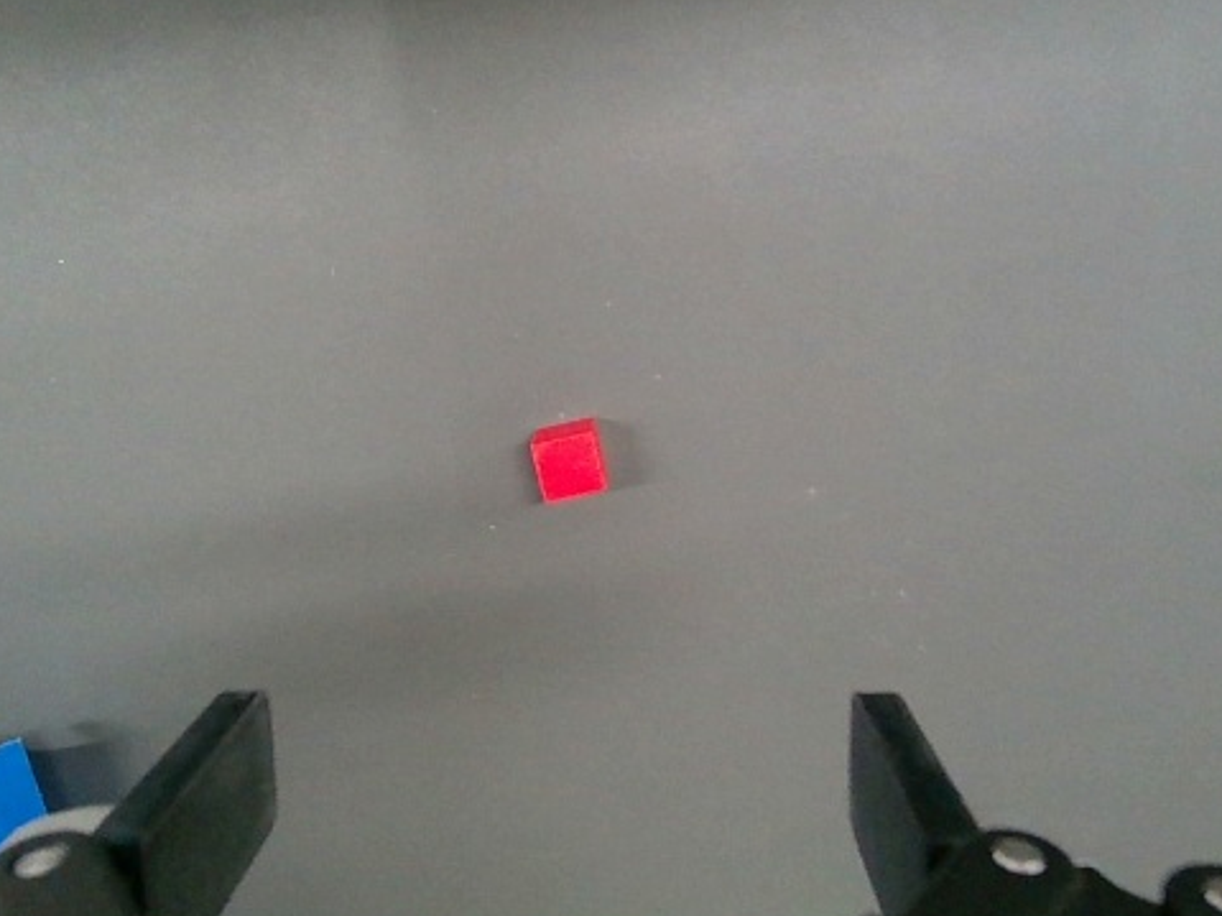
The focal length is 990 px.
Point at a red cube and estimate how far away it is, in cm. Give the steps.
Position in the image: (567, 452)
Opposite edges: (534, 468), (604, 454)
Span in the image = √((604 - 534)² + (468 - 454)²) = 71 px
True span ≈ 4.0 cm
Distance from the camera = focal length · true span / span in the image = 990 · 4.0 / 71 = 55.8 cm
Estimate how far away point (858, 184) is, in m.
0.556
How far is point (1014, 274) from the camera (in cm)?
56.4
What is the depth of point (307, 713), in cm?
61.0
